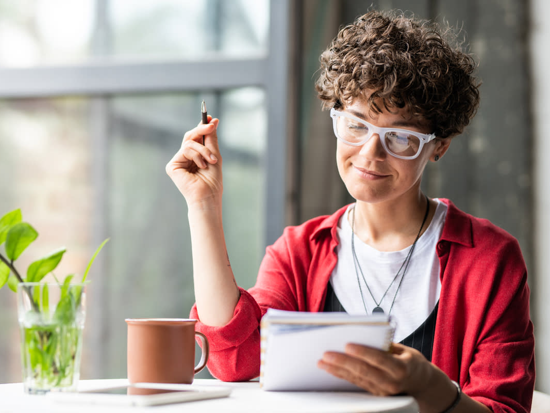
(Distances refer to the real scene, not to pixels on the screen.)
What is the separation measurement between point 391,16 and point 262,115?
1012 mm

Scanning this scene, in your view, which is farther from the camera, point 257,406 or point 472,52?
point 472,52

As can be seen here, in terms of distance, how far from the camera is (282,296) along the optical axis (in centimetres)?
138

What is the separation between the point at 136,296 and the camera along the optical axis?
2480mm

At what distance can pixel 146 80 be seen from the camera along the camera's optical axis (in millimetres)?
2442

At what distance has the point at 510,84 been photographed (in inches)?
94.2

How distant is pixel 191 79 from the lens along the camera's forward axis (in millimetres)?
2398

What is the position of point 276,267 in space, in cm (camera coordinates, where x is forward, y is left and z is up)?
(145, 0, -15)

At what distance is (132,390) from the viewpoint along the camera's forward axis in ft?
2.80

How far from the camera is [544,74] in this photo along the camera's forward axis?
7.73 ft

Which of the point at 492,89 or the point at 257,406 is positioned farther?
the point at 492,89

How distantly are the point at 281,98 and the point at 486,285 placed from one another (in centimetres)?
130

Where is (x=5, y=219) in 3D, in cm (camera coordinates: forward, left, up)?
(87, 41, -2)

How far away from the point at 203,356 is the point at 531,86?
77.2 inches

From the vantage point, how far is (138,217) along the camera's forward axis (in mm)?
2494

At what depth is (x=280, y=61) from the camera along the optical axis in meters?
2.33

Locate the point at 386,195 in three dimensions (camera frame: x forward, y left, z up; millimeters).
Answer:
(1299, -249, 23)

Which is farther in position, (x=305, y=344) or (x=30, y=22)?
(x=30, y=22)

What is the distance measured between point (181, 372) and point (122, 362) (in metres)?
1.70

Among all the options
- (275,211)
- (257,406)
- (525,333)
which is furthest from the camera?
(275,211)

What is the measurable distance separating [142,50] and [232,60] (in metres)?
0.43

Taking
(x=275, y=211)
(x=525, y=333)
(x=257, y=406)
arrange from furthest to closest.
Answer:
(x=275, y=211) > (x=525, y=333) > (x=257, y=406)

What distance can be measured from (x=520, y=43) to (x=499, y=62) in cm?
11
